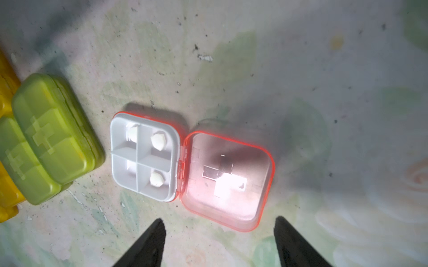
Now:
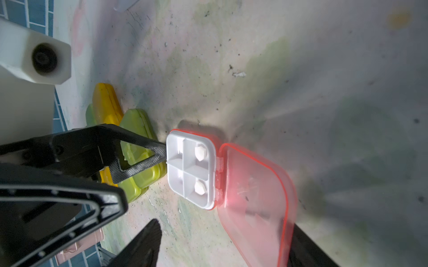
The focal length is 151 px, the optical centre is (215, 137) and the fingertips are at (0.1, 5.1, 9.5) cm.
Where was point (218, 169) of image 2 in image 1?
[182, 158]
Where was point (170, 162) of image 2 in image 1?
[116, 152]
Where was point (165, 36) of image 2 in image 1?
out of view
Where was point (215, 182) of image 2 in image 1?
[177, 172]
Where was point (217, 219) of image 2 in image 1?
[173, 207]
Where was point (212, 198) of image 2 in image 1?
[174, 189]
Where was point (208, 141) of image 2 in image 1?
[170, 128]
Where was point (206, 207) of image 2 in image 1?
[166, 199]
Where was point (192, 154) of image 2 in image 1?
[148, 143]
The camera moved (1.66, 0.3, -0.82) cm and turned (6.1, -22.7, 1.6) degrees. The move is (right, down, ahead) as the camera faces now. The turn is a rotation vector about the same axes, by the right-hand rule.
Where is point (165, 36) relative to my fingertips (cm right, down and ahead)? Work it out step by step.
Match in image 1: out of view, so can't triangulate
Depth by eye ≈ 16.0 cm
Right of the camera ≈ -5.3 cm
Down from the camera ≈ -10.1 cm
From the fingertips = (right, down, depth) - fingertips = (-5.3, -10.1, 16.0) - (0.1, 5.1, 9.5) = (-5.4, -15.2, 6.5) cm
Is that point where the fingertips would close? no
